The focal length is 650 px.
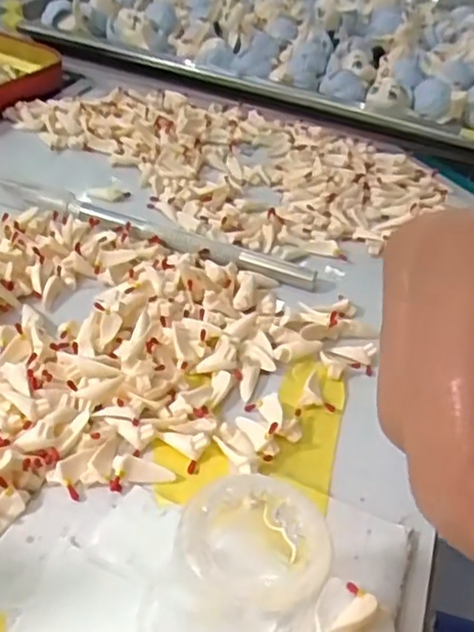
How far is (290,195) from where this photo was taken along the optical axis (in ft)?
0.974

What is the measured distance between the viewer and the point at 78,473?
162 mm

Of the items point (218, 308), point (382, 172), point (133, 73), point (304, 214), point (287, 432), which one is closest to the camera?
point (287, 432)

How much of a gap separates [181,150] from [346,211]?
0.084 metres

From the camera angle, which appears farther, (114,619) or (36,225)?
(36,225)

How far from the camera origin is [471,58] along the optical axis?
0.407 m

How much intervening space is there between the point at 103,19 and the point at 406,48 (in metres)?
0.191

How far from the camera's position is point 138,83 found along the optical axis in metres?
0.396

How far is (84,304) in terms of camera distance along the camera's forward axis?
22.9cm

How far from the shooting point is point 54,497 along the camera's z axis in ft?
0.520

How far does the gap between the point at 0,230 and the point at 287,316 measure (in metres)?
0.111

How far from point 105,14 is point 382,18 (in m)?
0.174

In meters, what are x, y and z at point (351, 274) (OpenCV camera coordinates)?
(0.045, -0.016, 0.260)

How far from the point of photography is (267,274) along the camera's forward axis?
0.246 meters

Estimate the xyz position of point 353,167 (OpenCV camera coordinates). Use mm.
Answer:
(57, -72, 325)

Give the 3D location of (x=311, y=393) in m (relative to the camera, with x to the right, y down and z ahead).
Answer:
(0.022, 0.023, 0.196)

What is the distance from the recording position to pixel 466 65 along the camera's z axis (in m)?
0.397

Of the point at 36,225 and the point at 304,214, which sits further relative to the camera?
the point at 304,214

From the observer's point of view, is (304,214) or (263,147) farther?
(263,147)

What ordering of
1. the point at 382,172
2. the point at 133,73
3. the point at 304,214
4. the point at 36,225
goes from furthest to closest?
the point at 133,73
the point at 382,172
the point at 304,214
the point at 36,225

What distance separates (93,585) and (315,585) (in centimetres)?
5.4

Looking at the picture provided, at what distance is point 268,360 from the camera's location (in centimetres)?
20.7

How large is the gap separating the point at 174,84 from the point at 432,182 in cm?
16.5
